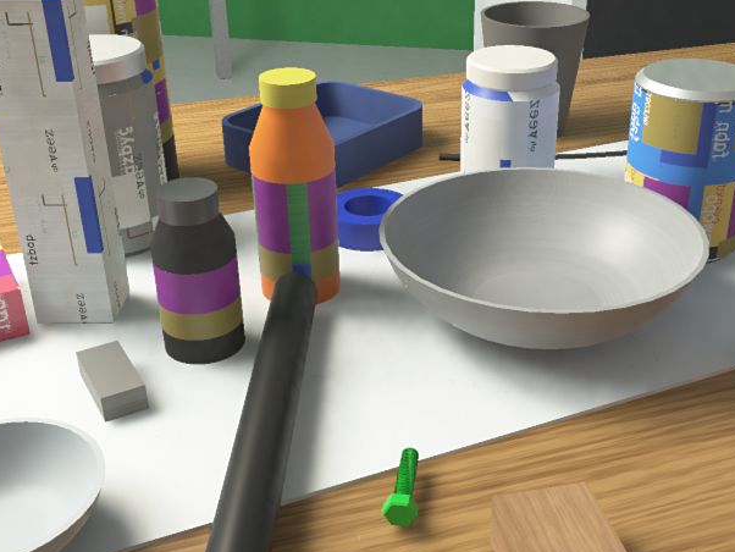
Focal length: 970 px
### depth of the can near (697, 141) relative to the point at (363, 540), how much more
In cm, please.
14.9 cm.

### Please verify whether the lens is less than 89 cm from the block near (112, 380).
Yes.

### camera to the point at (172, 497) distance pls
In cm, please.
41.8 cm.

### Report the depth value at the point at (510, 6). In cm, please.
79.3 cm.

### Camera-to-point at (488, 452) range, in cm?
44.1 cm.

